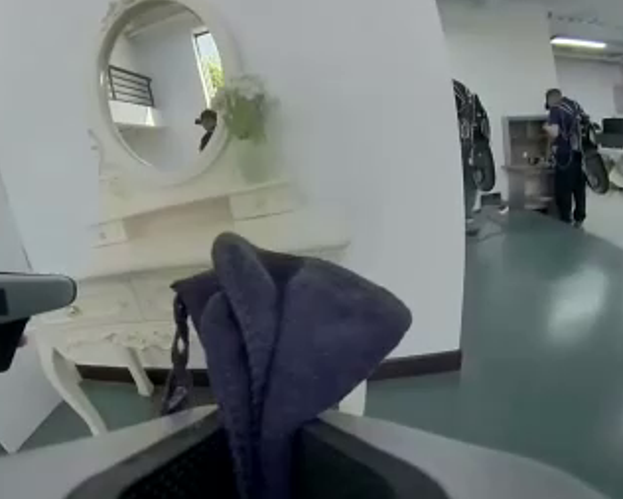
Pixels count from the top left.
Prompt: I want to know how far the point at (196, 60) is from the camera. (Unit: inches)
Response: I'd say 32.5 inches.

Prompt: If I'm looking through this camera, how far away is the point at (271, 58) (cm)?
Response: The point at (271, 58) sits about 81.4 centimeters away.

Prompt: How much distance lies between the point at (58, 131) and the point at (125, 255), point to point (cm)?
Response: Somewhere around 72.8 centimeters.

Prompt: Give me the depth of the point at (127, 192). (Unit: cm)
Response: I'd say 91.9 centimeters.

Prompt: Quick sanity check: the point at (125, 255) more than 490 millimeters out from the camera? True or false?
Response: true

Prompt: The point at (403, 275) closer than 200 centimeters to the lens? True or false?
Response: true

